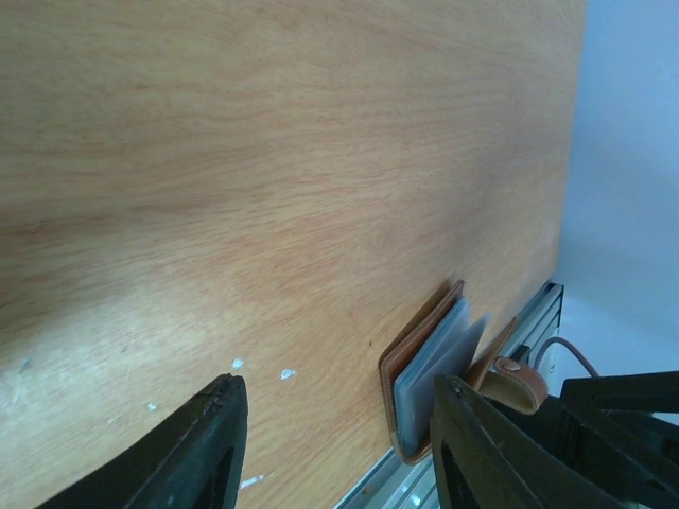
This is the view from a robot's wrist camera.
Determine the distance from the point at (x=83, y=209) to the point at (x=353, y=155). [centimetres]
11.8 centimeters
What distance is the point at (x=453, y=426) from the camera at (centimetres)?
8.4 centimeters
Depth reading at the point at (x=274, y=130) (centimetres)?
15.3 centimeters
Is it the point at (x=353, y=155) or the point at (x=522, y=19) that's closer to the camera?
the point at (x=353, y=155)
Do you think the point at (x=83, y=209) or the point at (x=225, y=269) is closer to the camera?
the point at (x=83, y=209)
